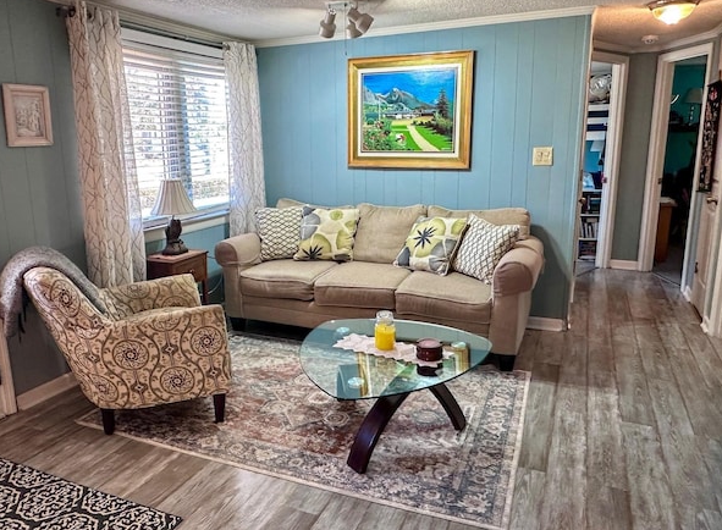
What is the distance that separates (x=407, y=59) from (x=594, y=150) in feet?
10.8

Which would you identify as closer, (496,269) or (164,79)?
(496,269)

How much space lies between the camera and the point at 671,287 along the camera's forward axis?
17.2ft

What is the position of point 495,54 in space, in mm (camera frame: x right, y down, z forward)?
(955, -1496, 3941)

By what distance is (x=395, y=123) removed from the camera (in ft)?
14.2

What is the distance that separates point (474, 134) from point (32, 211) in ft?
9.57

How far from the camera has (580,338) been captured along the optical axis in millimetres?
3912

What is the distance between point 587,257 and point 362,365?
186 inches

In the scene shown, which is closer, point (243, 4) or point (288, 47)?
point (243, 4)

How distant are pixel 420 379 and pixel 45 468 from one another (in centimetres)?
168

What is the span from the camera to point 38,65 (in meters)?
3.00

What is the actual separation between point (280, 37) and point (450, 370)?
3.27 meters

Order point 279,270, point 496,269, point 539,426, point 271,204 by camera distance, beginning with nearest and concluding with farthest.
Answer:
point 539,426, point 496,269, point 279,270, point 271,204

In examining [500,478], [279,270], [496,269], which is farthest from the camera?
[279,270]

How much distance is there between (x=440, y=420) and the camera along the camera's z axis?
109 inches

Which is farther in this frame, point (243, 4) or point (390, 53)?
point (390, 53)

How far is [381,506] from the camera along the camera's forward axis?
215cm

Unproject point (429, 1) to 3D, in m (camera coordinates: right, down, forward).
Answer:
(0.42, -1.61, 3.41)

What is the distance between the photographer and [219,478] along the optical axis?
2339 millimetres

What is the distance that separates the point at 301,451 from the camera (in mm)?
2526

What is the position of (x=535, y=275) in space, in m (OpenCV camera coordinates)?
(1.06, 0.06, 3.33)

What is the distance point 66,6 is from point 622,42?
457 centimetres

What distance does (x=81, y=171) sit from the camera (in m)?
3.22
